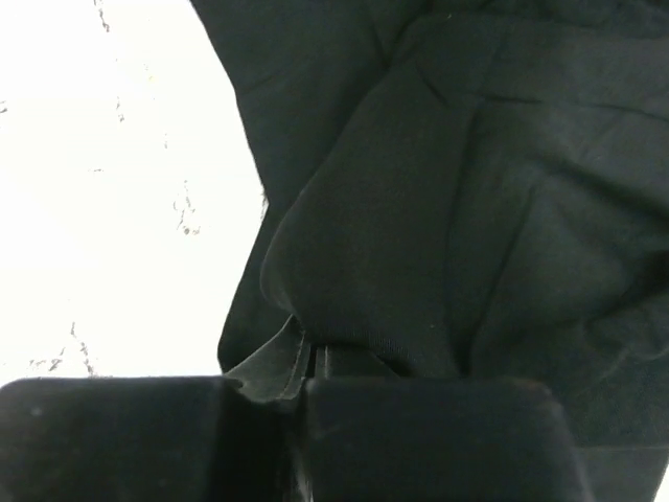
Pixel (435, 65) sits 16 centimetres from the camera.
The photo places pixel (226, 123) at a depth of 19 centimetres.
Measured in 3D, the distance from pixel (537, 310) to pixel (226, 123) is 16 centimetres.
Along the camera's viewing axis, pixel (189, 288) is 20 centimetres out.
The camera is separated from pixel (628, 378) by 18 centimetres.
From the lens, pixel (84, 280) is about 19 centimetres away.
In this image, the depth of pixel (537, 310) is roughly 18 centimetres.
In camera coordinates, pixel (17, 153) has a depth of 18 centimetres.
